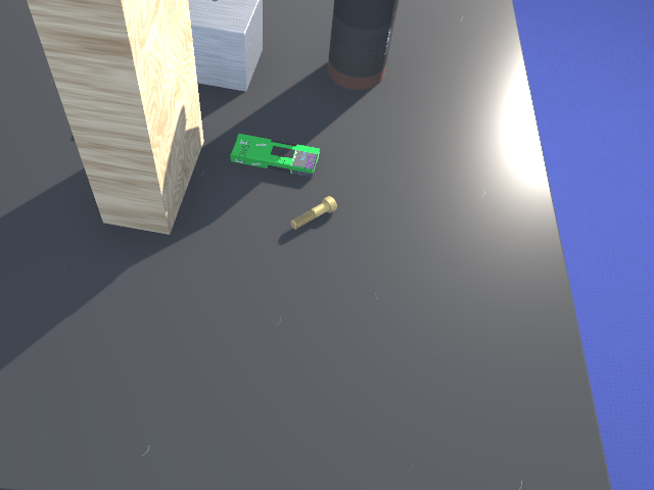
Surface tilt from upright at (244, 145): 90 degrees
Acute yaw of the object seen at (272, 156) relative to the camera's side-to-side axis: 11 degrees
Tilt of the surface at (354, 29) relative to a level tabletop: 90 degrees
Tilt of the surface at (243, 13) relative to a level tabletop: 0 degrees
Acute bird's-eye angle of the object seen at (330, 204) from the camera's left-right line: 38 degrees
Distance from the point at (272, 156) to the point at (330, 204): 6.9 cm
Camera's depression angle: 55 degrees
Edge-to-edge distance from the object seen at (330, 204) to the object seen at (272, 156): 2.9 cm
